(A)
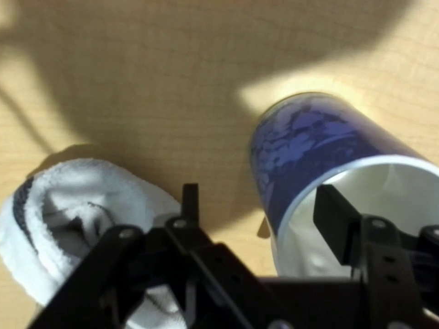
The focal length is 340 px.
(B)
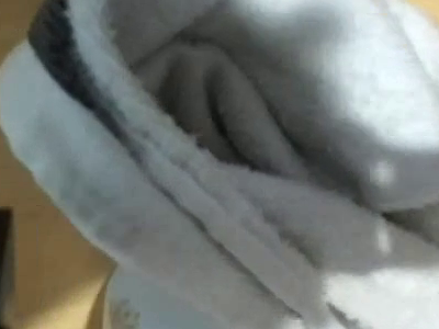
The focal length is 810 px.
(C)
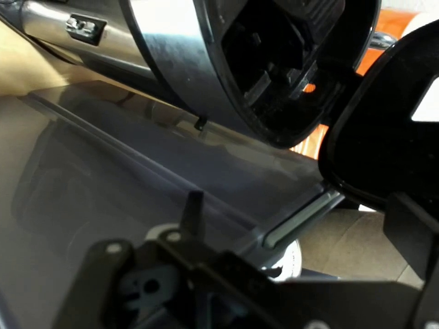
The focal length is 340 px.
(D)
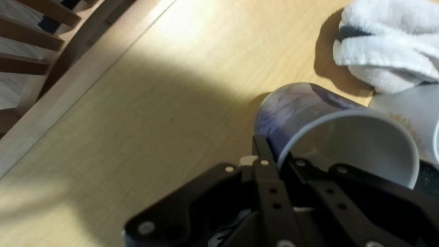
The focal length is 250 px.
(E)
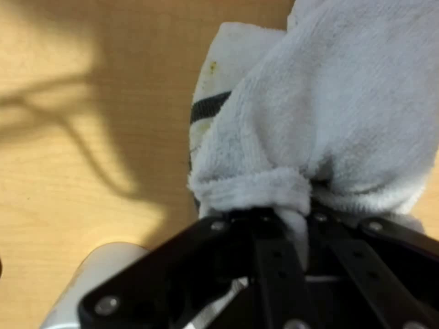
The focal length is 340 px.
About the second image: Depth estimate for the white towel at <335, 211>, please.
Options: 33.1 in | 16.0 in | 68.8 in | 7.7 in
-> 7.7 in
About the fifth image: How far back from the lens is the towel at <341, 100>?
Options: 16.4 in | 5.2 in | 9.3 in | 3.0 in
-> 5.2 in
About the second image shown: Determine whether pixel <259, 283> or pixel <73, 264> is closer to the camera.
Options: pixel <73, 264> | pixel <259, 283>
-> pixel <259, 283>
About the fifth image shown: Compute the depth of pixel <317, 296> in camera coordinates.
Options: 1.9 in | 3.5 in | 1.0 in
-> 3.5 in
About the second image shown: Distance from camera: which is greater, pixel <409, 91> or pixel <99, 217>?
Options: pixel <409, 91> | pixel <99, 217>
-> pixel <409, 91>
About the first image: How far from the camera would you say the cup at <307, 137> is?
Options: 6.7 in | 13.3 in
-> 6.7 in
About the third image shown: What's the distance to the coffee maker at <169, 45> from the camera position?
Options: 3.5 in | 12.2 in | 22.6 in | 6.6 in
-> 6.6 in
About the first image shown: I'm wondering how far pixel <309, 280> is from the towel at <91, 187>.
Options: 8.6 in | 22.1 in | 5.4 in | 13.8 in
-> 5.4 in
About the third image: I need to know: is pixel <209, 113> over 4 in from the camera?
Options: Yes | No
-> Yes
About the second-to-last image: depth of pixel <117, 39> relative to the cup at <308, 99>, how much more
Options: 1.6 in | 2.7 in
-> 2.7 in
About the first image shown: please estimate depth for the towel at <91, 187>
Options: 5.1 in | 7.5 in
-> 7.5 in
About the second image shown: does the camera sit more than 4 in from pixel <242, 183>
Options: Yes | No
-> Yes
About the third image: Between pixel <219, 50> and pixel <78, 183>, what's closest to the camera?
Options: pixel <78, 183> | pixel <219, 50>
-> pixel <219, 50>
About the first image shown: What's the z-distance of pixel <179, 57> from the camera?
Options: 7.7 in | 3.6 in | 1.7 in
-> 7.7 in
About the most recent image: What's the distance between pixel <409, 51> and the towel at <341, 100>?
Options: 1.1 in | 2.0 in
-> 1.1 in
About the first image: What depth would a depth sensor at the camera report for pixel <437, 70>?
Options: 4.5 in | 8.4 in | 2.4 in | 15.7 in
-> 8.4 in
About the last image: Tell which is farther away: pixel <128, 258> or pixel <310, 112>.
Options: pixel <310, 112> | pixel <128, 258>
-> pixel <128, 258>
